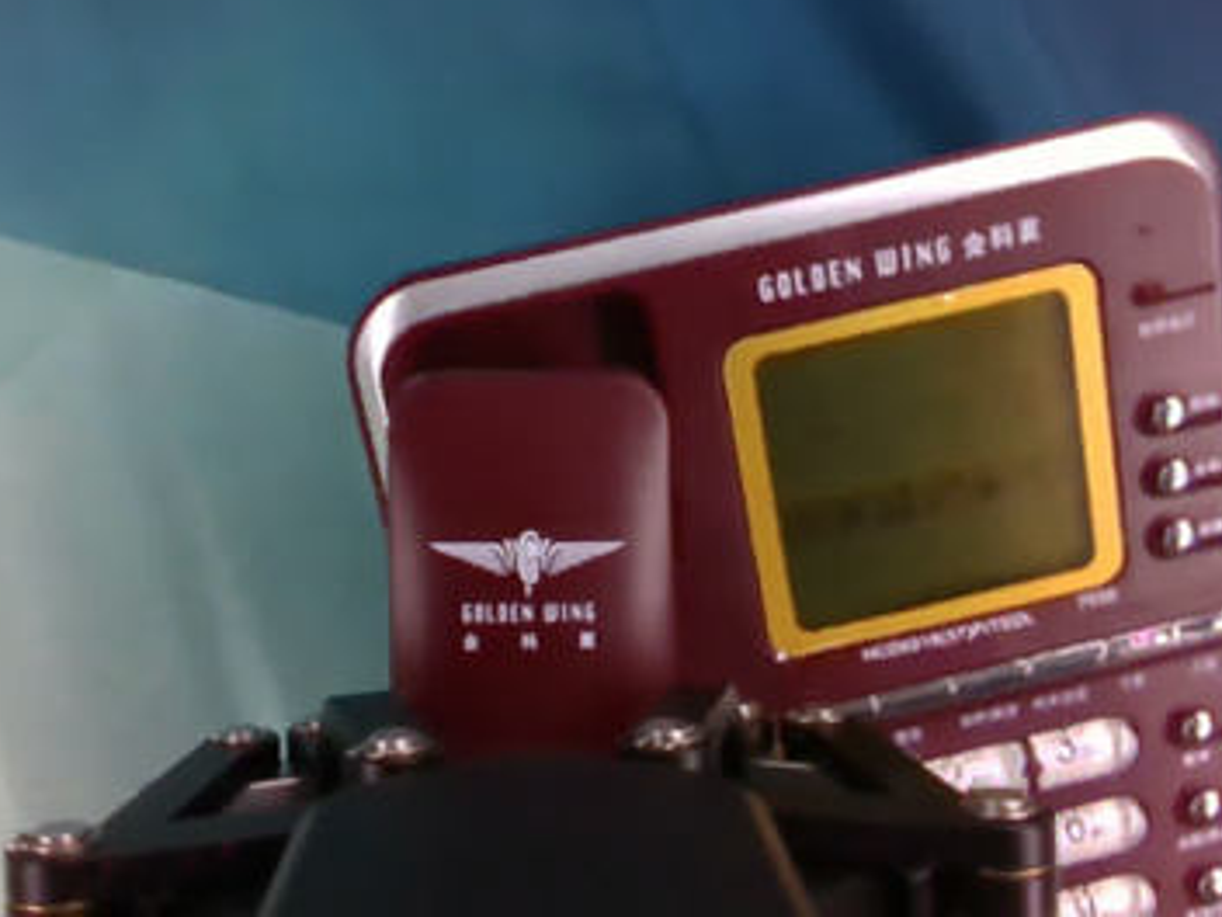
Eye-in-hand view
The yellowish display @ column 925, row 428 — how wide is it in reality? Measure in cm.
7.2
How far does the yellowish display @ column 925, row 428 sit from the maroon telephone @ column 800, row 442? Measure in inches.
1.0
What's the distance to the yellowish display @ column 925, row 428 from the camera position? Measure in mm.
300
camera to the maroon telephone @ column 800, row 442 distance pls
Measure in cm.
29.7
